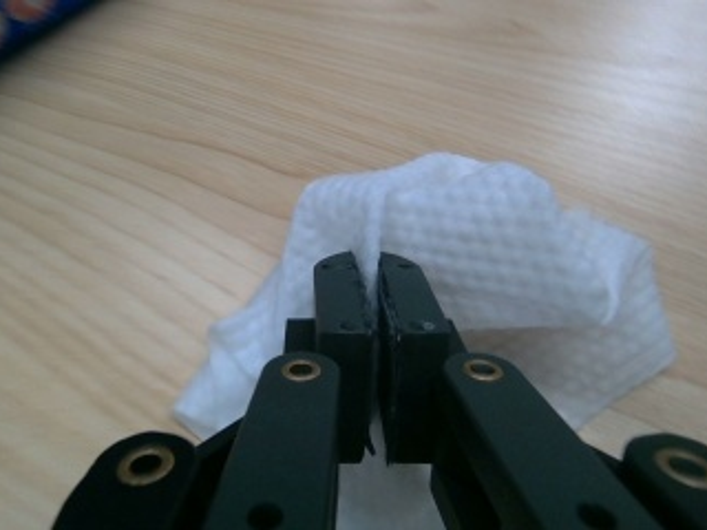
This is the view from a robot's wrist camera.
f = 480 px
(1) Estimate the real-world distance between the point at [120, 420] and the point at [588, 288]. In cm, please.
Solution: Approx. 10.6cm.
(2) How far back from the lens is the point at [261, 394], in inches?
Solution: Approx. 2.5in.
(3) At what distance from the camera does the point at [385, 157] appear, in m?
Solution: Approx. 0.148m.
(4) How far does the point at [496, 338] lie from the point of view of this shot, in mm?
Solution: Approx. 98mm.
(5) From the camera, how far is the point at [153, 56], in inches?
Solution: Approx. 7.0in.
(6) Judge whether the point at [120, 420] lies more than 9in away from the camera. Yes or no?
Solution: No.
